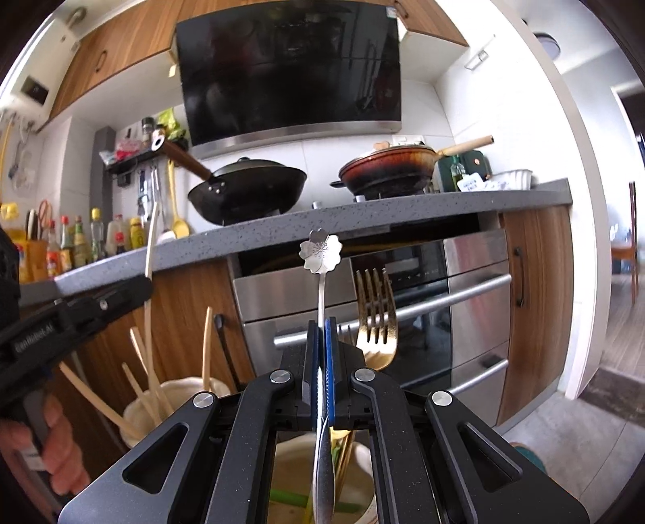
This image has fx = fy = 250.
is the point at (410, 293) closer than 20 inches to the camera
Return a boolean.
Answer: true
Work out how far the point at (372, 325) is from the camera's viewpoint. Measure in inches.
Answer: around 5.4 inches
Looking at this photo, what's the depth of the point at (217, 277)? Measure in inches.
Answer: around 15.1 inches
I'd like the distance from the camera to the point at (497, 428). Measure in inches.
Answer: around 20.1 inches
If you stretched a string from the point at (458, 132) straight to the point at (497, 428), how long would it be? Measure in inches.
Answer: around 50.8 inches
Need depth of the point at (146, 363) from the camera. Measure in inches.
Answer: around 5.6 inches
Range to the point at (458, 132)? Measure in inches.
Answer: around 38.7 inches
